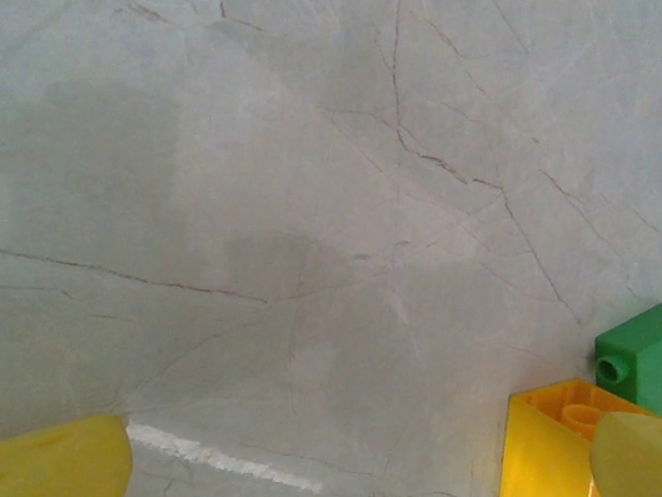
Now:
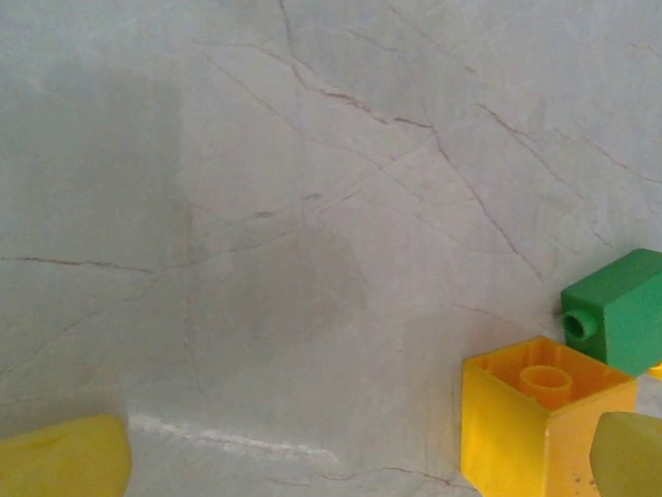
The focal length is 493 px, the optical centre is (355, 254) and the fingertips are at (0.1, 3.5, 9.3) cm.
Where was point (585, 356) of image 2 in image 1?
[617, 398]
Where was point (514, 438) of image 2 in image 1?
[557, 468]
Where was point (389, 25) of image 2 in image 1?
[476, 101]
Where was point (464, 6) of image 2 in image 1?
[536, 87]
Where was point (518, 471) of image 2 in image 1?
out of view
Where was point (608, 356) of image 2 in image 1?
[638, 398]
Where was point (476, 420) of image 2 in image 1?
[519, 450]
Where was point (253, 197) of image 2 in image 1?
[355, 241]
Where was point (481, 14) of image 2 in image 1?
[548, 94]
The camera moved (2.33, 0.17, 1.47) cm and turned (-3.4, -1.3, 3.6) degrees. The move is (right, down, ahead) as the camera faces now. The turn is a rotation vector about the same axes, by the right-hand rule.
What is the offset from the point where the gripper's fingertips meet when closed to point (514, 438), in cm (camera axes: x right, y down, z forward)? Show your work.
Match in image 1: (557, 468)
Lens distortion: small
Without the rotation = (557, 468) rotated by (3.4, 1.3, -3.6) degrees = (577, 423)
Disparity in x = 577 - 514 = 63 px
Pixels from centre = 577 - 355 = 222 px
Depth = (focal length * move right - pixels from centre * move ahead) / disparity = (493 * 2.33 - 222 * 1.47) / 63 = (1148.69 - 326.34) / 63 = 822.35 / 63 = 13.1 cm
Right of the camera = (x - centre x) * depth / focal length = (514 - 355) * 13.1 / 493 = 4.2 cm
Down from the camera = (y - centre y) * depth / focal length = (438 - 254) * 13.1 / 493 = 4.9 cm
Offset = (right, down, depth) - fingertips = (4.2, 4.9, 13.1) - (0.1, 3.5, 9.3) = (4.1, 1.4, 3.8) cm
Would closing now pinch that exact spot? no
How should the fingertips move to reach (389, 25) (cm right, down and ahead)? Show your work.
Match in image 1: (476, 101)
Lens distortion: small
Without the rotation = (476, 101) rotated by (3.4, 1.3, -3.6) degrees = (480, 59)
Disparity in x = 480 - 389 = 91 px
Pixels from centre = 480 - 355 = 125 px
Depth = (focal length * move right - pixels from centre * move ahead) / disparity = (493 * 2.33 - 125 * 1.47) / 91 = (1148.69 - 183.75) / 91 = 964.94 / 91 = 10.6 cm
Right of the camera = (x - centre x) * depth / focal length = (389 - 355) * 10.6 / 493 = 0.7 cm
Down from the camera = (y - centre y) * depth / focal length = (25 - 254) * 10.6 / 493 = -4.9 cm
Offset = (right, down, depth) - fingertips = (0.7, -4.9, 10.6) - (0.1, 3.5, 9.3) = (0.6, -8.4, 1.3) cm
Would closing now pinch that exact spot? no
